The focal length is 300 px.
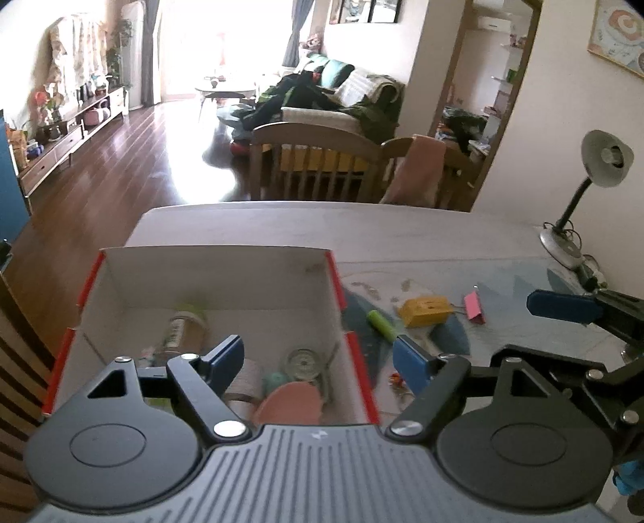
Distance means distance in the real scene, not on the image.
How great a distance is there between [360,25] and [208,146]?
6.537 ft

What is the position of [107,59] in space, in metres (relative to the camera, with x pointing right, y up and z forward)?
(-2.710, 2.673, 2.402)

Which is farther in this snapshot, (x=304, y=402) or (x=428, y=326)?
(x=428, y=326)

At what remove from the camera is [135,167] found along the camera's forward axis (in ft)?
7.034

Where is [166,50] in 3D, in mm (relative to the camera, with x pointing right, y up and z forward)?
(-2258, 3235, 3146)

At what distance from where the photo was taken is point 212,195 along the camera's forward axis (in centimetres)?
197.8

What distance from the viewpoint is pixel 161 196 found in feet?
6.207

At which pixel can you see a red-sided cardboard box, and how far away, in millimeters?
(295, 285), 373 millimeters

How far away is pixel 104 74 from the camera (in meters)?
2.427

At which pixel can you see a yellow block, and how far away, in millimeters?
(423,311), 399 millimeters

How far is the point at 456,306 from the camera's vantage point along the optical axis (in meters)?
0.460

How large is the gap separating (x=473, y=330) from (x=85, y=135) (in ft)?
11.352

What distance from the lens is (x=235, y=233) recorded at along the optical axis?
506 millimetres

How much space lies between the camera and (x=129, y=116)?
10.388 ft

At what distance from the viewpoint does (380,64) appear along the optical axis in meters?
2.088

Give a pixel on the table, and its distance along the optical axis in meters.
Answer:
(443, 233), 0.615 meters

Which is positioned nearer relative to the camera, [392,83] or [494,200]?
[494,200]

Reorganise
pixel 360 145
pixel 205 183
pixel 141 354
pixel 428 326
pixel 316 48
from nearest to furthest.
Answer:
pixel 141 354, pixel 428 326, pixel 360 145, pixel 205 183, pixel 316 48

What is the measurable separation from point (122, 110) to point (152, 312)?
4.179 metres

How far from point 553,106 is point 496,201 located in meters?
0.534
